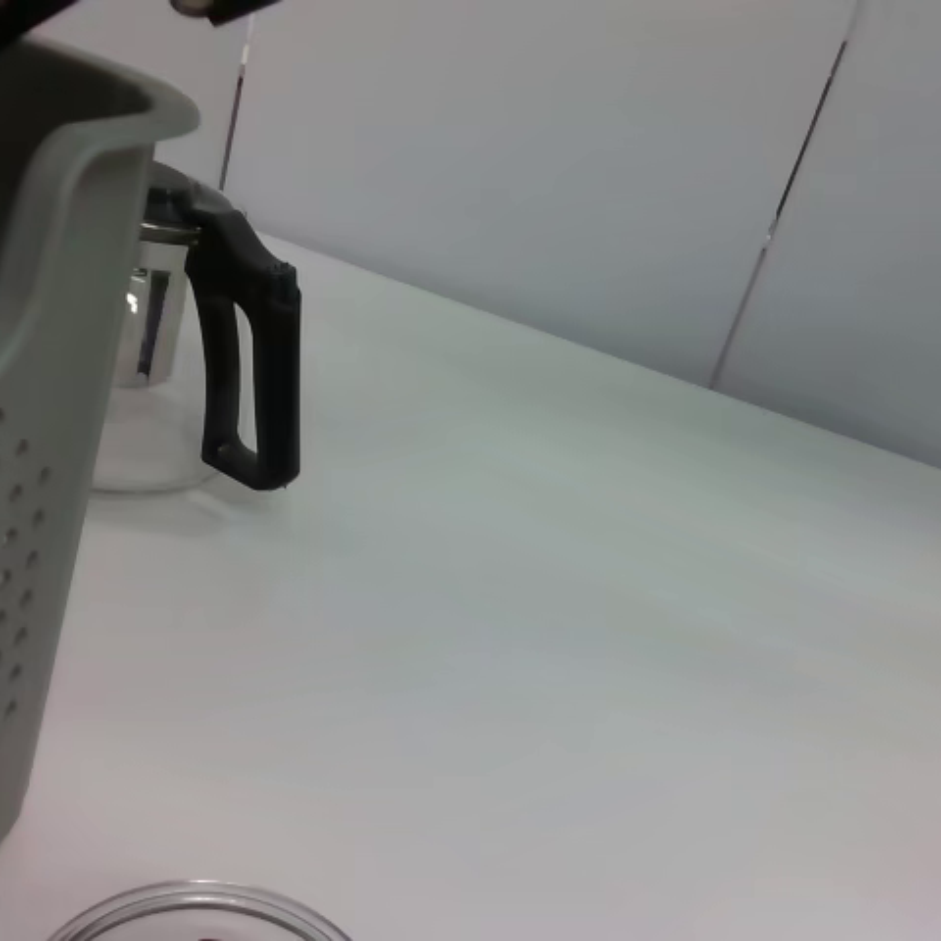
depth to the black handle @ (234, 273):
451 mm
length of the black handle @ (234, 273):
108 mm
